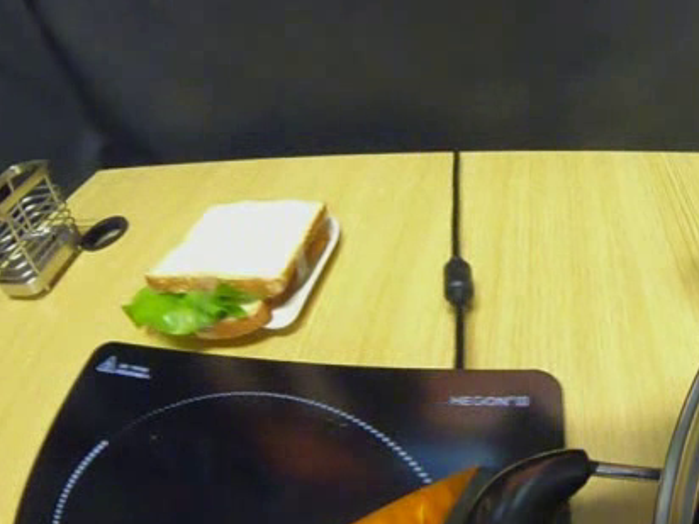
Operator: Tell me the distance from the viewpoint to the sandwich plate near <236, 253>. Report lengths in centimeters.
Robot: 15.5cm.
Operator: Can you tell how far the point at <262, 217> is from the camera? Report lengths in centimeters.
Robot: 17.3cm.
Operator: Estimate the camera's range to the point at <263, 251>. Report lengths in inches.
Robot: 6.1in.
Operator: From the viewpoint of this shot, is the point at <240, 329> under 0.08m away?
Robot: No.
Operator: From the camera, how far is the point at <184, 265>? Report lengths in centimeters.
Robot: 15.1cm.
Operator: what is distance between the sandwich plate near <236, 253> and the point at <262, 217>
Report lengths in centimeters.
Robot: 2.3cm.
